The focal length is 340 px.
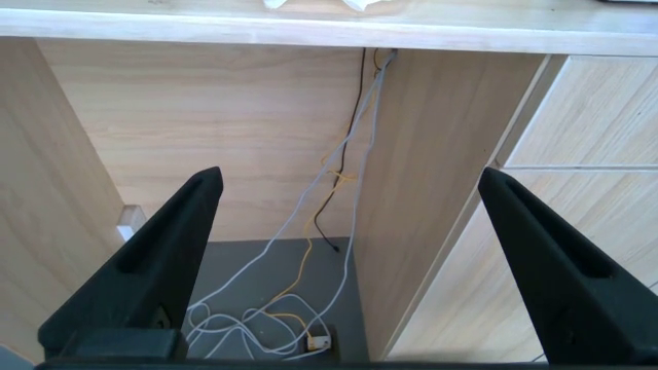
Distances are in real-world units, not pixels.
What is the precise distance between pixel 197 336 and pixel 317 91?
2.545 feet

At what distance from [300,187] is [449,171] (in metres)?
0.617

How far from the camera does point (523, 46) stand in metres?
0.288

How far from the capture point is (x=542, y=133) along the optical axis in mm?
367

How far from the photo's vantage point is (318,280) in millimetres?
1121

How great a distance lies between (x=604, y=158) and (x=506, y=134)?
6.05 inches

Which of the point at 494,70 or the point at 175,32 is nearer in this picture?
the point at 175,32

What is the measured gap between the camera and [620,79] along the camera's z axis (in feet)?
1.051

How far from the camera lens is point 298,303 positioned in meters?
1.073

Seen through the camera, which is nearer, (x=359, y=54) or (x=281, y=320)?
(x=359, y=54)

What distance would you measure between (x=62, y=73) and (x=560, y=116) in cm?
92.4

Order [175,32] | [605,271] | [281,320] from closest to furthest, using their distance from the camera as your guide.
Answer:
[605,271] < [175,32] < [281,320]

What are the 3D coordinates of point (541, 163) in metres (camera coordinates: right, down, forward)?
(0.260, -0.036, 0.410)

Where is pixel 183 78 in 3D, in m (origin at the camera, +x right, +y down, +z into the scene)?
(-0.323, -0.261, 0.773)

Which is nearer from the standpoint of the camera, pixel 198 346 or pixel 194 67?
pixel 194 67

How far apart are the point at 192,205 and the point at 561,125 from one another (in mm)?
396

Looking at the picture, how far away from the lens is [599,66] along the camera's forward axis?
12.06 inches

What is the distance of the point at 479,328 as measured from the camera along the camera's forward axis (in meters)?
0.702

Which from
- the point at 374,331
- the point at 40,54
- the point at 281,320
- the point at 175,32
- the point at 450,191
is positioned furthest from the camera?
the point at 281,320

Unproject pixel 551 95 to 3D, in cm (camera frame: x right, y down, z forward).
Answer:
(21.7, -9.5, 32.6)

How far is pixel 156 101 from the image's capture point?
0.809 m

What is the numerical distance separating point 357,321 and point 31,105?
0.964m

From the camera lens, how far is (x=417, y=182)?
60.1 centimetres
